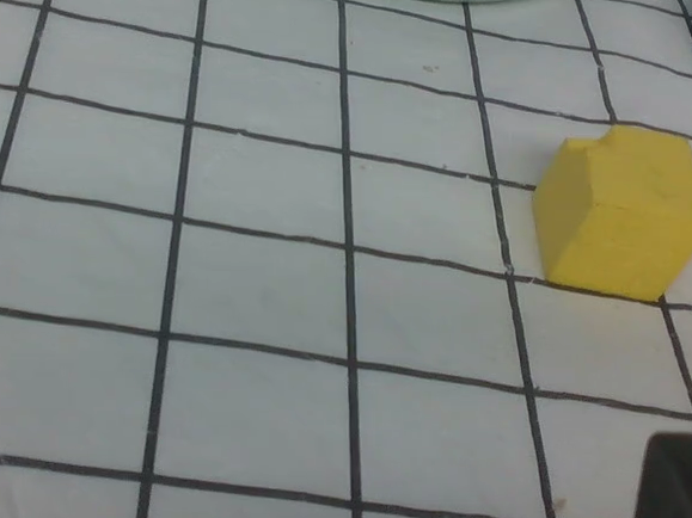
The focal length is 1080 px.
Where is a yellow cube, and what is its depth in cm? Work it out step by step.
Location: (619, 211)
Edges: (607, 295), (638, 128)
Size in pixels = √((638 - 607)² + (295 - 128)²) = 170 px
Actual size ≈ 4.8 cm
Distance = focal length × actual size / size in pixels = 1080 × 4.8 / 170 = 30.5 cm
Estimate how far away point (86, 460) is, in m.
0.225
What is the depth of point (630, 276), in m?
0.302
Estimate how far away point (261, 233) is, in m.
0.283
